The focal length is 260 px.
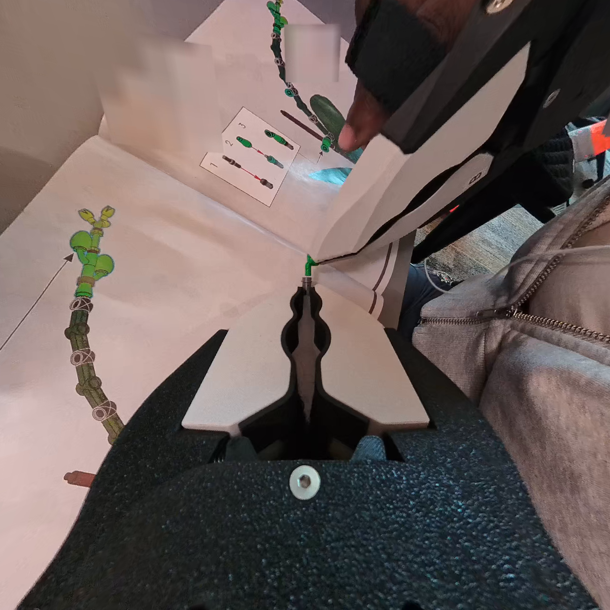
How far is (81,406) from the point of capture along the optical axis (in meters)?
0.101

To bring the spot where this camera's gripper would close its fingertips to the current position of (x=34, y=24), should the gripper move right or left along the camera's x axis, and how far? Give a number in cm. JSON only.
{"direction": "left", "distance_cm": 13.2}

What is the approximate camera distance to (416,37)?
84mm

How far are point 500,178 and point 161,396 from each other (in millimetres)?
393

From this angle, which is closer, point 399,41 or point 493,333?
point 399,41

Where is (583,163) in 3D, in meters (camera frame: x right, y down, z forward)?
(2.246, -1.143, 2.062)

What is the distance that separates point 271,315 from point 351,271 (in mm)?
79

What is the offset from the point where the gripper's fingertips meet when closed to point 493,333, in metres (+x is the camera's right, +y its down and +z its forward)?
(0.140, 0.030, 0.046)

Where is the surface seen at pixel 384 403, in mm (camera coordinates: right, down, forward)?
(21, 26, 68)

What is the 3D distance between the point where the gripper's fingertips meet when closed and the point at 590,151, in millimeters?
1541

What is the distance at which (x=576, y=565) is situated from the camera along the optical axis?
0.112 metres

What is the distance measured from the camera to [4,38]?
0.119 meters

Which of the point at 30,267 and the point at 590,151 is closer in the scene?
the point at 30,267

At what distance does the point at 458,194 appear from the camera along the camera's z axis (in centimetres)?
12.8

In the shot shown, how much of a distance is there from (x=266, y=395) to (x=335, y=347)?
2.8 centimetres

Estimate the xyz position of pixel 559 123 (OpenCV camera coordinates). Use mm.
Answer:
(113, -80, 113)

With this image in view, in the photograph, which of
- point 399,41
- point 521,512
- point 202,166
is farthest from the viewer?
point 202,166

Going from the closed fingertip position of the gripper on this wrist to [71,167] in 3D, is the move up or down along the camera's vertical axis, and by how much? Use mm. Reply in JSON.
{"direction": "up", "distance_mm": 54}

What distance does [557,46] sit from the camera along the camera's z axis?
0.252 feet

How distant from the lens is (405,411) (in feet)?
0.218

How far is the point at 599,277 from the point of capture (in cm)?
14.4

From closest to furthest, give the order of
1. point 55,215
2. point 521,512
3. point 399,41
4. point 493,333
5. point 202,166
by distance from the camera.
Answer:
point 521,512, point 399,41, point 55,215, point 202,166, point 493,333

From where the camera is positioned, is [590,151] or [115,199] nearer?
[115,199]

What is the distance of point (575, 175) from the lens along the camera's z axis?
2046 mm

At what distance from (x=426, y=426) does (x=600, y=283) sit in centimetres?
16.2
